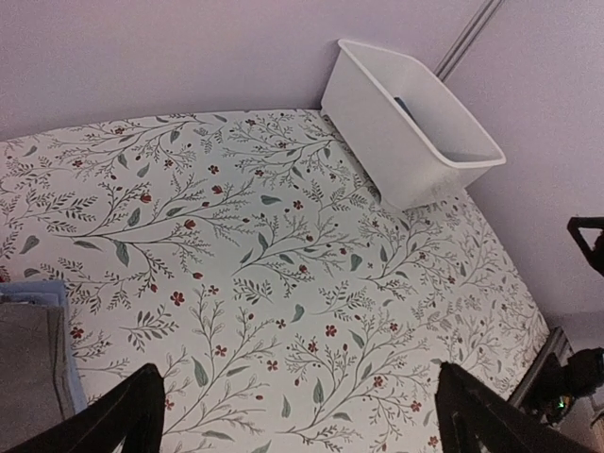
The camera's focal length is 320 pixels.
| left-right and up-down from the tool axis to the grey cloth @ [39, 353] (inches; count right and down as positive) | (-9, 4) |
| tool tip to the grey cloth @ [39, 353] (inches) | 10 |
